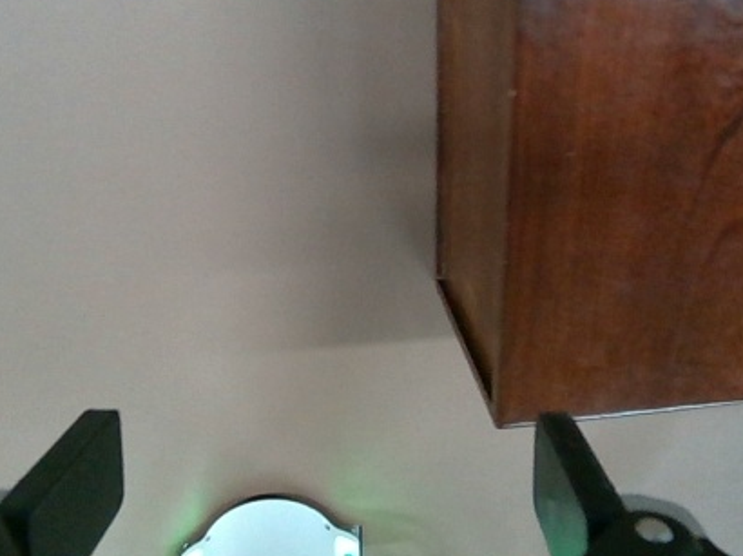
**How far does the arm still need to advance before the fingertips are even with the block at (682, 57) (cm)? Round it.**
25 centimeters.

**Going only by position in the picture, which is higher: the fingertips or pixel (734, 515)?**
The fingertips.

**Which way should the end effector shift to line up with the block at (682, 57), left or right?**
Right.

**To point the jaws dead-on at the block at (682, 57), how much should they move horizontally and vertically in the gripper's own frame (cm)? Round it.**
Right 19 centimeters; up 11 centimeters.

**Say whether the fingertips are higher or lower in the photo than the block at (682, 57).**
Lower.

